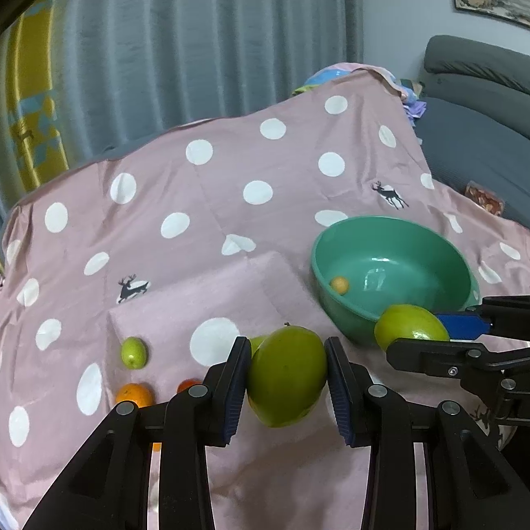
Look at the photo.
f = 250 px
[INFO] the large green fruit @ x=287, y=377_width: 33 mm
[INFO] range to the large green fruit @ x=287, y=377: 91 mm
